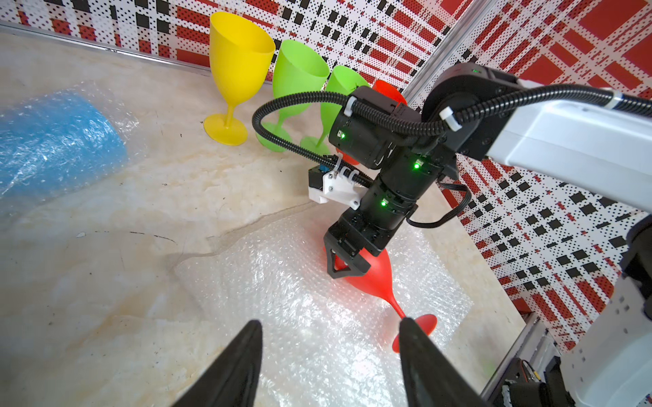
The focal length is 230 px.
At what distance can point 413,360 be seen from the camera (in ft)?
0.26

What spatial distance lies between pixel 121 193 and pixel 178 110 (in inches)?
6.93

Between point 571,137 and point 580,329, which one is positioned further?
point 580,329

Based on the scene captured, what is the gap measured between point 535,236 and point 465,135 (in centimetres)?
62.9

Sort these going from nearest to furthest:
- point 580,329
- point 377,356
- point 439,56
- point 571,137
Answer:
point 571,137
point 377,356
point 580,329
point 439,56

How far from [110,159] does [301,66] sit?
30.0 centimetres

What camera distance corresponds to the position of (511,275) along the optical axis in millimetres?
657

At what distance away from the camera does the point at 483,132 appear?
183 mm

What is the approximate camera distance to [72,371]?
0.656 feet

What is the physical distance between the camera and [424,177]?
227mm

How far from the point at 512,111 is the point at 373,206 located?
14.7 centimetres

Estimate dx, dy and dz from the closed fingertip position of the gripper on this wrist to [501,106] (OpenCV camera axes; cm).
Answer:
(12.4, -11.5, 7.0)

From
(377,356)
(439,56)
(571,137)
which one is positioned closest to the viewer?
(571,137)

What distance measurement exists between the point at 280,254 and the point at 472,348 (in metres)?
0.41

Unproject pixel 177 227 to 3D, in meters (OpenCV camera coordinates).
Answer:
(-0.200, 0.032, 0.300)

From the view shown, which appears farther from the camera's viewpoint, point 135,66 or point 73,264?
point 135,66

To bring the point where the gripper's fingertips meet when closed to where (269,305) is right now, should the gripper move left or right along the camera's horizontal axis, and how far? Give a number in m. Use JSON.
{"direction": "left", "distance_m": 0.079}

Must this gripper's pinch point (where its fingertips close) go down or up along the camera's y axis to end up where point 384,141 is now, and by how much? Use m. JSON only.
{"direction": "up", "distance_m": 0.107}

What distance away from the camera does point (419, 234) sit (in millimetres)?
539

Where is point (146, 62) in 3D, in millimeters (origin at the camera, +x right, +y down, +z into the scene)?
(-336, -238, 418)

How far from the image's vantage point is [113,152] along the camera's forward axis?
0.26 metres

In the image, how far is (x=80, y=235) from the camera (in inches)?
9.80

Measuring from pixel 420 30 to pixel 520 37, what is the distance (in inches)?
9.94

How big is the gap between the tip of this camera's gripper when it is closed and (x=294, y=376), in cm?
23.4

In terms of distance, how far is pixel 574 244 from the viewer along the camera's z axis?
1.812 feet

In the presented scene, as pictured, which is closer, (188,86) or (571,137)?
(571,137)

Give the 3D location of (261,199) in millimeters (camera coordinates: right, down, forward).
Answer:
(-114, -3, 386)
